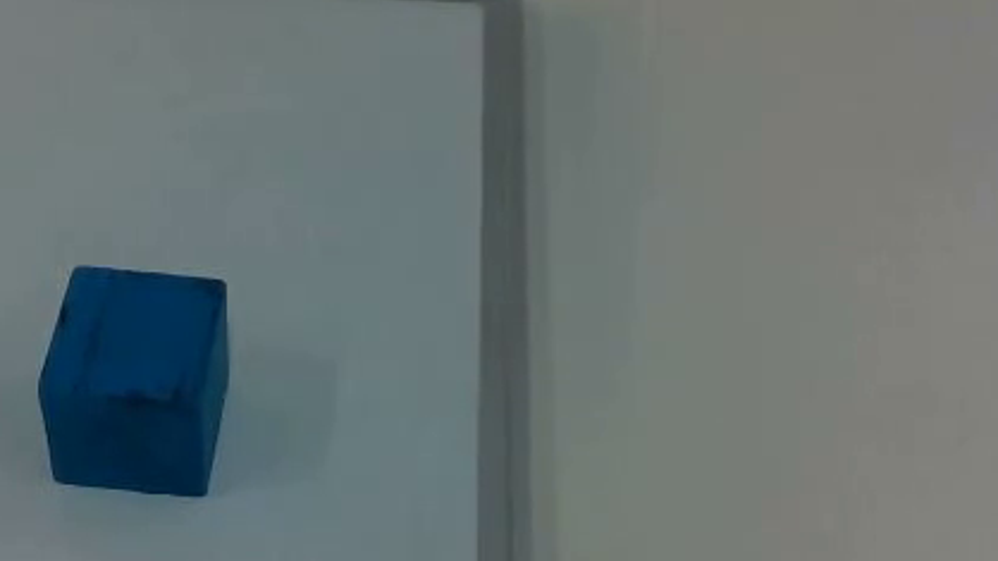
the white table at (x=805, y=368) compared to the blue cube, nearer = blue cube
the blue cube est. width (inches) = 2.3
